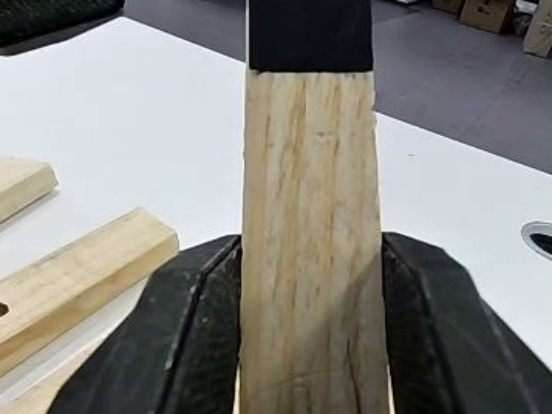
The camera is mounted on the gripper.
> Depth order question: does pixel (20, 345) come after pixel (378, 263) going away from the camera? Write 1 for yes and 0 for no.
1
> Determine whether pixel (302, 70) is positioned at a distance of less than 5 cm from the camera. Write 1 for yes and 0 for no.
0
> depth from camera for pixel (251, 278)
8.7 cm
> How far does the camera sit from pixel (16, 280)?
23.3 cm
